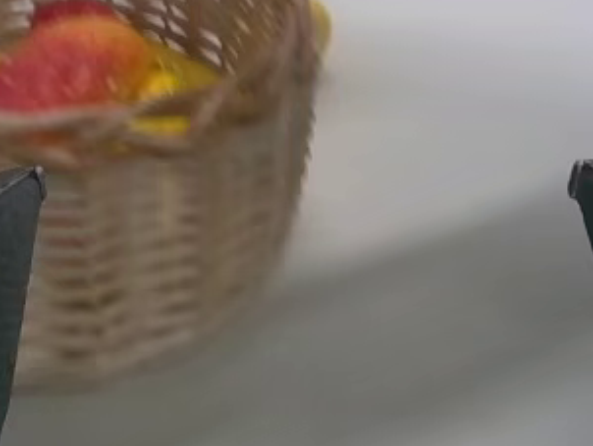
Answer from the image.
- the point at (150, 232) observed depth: 223 mm
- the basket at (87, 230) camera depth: 213 mm
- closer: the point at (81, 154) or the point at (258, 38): The point at (81, 154)
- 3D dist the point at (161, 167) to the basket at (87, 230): 28 mm
